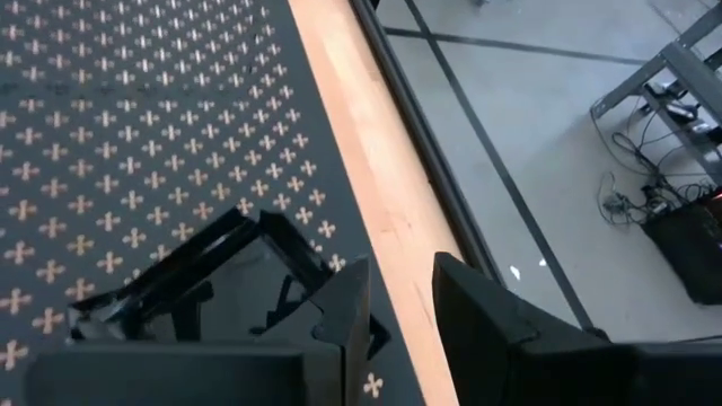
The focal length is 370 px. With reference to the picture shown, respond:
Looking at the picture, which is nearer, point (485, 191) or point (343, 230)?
point (343, 230)

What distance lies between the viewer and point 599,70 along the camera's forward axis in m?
2.718

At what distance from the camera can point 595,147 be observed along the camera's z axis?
2206 millimetres

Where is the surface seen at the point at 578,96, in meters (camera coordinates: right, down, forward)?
(1.436, -0.723, 2.419)

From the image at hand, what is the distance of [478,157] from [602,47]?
1.985 meters

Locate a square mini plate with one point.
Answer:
(193, 281)

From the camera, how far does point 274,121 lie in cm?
17.5

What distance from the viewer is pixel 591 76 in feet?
8.617

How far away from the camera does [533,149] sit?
78.35 inches

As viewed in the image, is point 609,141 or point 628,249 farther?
point 609,141

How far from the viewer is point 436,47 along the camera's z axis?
2.149 m

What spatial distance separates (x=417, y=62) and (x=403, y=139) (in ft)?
5.815

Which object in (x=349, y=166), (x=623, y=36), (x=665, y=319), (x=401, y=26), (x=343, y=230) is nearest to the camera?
(x=343, y=230)

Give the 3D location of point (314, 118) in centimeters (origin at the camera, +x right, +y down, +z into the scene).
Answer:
(-2.4, -4.3, 18.1)

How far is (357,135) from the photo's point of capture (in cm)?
39.1

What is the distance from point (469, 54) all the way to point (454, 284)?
7.894 feet

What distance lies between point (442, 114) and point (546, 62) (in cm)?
117.8

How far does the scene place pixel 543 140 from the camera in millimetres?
2060
